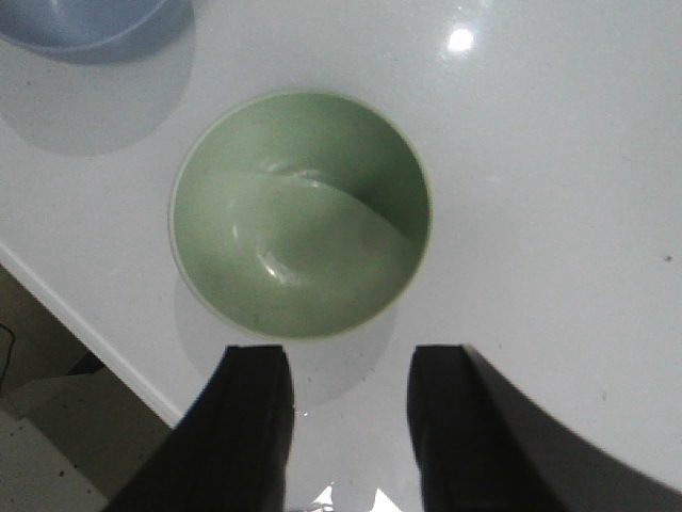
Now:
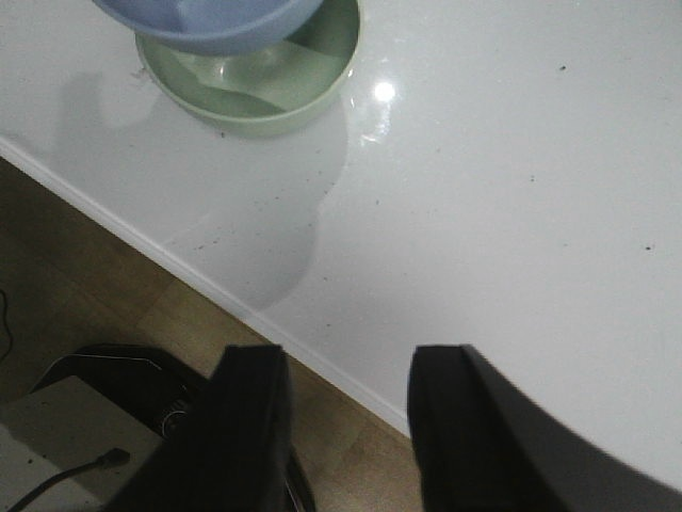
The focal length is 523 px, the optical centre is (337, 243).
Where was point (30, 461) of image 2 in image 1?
[61, 473]
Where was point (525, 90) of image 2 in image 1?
[618, 281]
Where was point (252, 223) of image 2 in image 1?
hidden
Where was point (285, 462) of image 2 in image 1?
on the gripper
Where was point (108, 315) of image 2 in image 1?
hidden
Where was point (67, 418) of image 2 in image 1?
[103, 418]
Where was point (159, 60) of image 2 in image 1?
[193, 241]
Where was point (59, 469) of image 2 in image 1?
[90, 483]
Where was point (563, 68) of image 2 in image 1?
[669, 257]
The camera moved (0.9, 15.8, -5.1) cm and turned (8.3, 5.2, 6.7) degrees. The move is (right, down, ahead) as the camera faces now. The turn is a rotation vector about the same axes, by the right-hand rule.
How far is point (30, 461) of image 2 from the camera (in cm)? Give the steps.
In image 1: (61, 473)
Lens distortion: small
Corrected for the turn = (61, 473) rotated by (-8.3, -5.2, -6.7) degrees = (8, 626)
Disparity in y = 626 - 461 = 165 px
Pixels from centre = 626 - 243 = 383 px
Depth = (focal length * move down - pixels from centre * move ahead) / disparity = (523 * 15.8 - 383 * (-5.1)) / 165 = (8263.4 - (-1953.3)) / 165 = 10216.7 / 165 = 61.9 cm
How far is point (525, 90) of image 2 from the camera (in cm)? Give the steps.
In image 1: (618, 281)
Lens distortion: small
Corrected for the turn = (618, 281) rotated by (-8.3, -5.2, -6.7) degrees = (570, 325)
Disparity in y = 325 - 90 = 235 px
Pixels from centre = 325 - 243 = 82 px
Depth = (focal length * move down - pixels from centre * move ahead) / disparity = (523 * 15.8 - 82 * (-5.1)) / 235 = (8263.4 - (-418.2)) / 235 = 8681.6 / 235 = 36.9 cm
